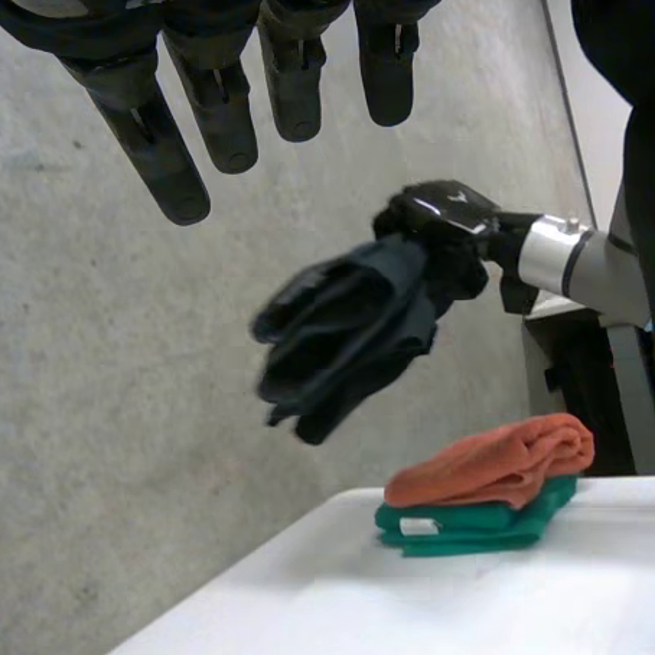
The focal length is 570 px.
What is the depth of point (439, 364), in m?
1.35
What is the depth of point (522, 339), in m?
1.79
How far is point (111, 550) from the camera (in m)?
0.67
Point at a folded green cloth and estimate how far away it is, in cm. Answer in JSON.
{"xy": [472, 524], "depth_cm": 63.3}
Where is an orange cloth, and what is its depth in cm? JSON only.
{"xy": [501, 455], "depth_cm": 60.9}
